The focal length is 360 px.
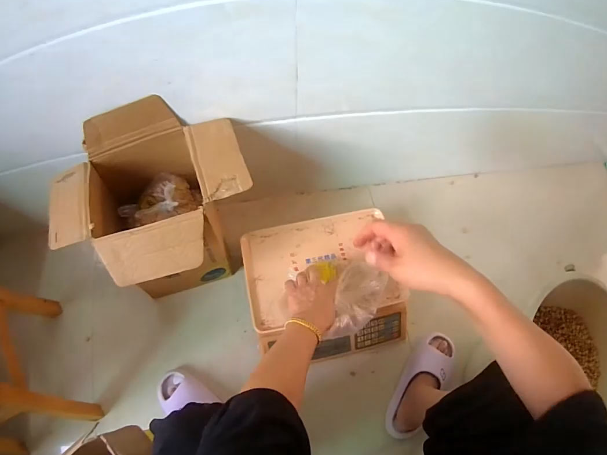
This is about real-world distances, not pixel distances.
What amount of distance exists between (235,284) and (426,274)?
0.587m

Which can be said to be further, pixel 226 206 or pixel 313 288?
pixel 226 206

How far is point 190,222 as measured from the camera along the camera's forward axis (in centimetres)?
58.7

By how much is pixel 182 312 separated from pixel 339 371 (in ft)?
1.322

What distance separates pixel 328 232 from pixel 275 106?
299 millimetres

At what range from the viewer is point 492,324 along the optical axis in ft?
1.025

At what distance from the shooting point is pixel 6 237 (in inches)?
34.33

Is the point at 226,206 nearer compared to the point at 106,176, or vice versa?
the point at 106,176

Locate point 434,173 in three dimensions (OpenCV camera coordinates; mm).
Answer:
(389, -156, 1004)

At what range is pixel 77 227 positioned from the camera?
1.847 feet

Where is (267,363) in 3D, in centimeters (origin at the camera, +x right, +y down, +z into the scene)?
(-4.1, 16.2, 40.4)

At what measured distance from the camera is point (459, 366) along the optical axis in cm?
75.0

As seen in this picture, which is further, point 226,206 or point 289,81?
point 226,206

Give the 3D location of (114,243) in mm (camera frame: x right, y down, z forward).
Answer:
(-331, 31, 567)

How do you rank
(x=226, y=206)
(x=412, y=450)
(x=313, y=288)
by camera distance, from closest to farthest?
1. (x=313, y=288)
2. (x=412, y=450)
3. (x=226, y=206)

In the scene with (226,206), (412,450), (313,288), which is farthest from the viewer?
(226,206)

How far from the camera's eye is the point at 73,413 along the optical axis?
58.4cm

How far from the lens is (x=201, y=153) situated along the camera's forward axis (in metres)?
0.631

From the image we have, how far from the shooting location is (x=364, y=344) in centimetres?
76.7

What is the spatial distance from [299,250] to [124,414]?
22.21 inches

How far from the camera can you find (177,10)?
0.454 meters

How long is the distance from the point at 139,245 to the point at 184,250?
0.081m

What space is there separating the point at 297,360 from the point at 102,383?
61.0 centimetres
